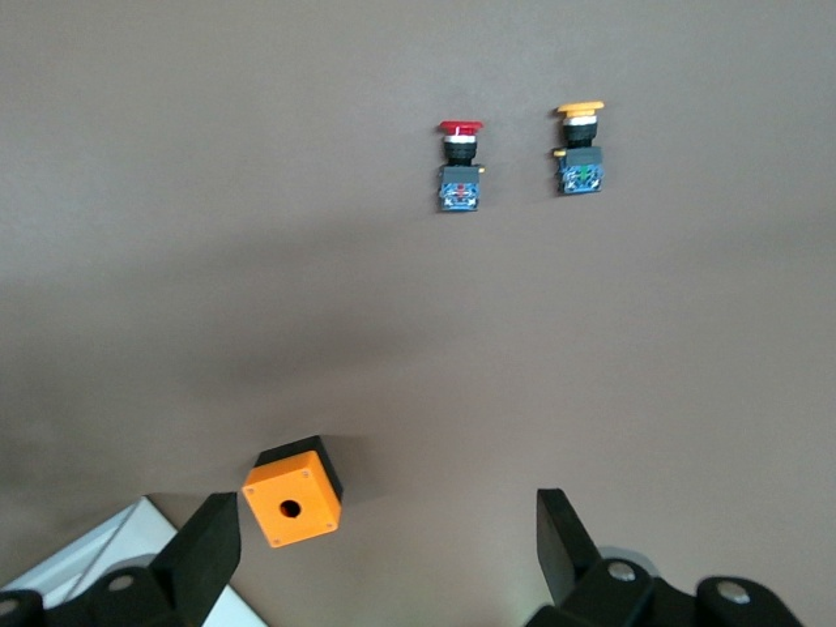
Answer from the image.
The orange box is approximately 9.1 centimeters in width.
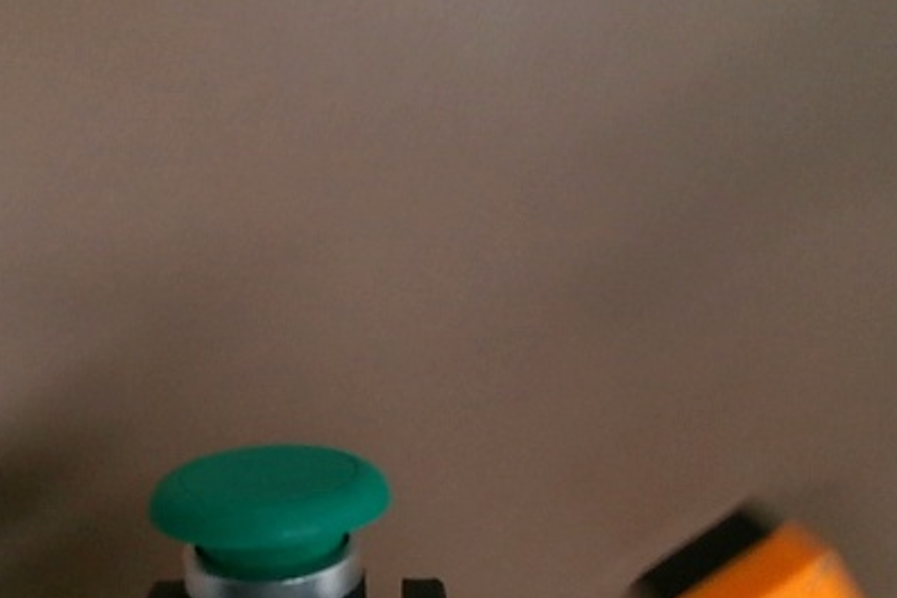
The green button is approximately 3.6 centimeters in width.
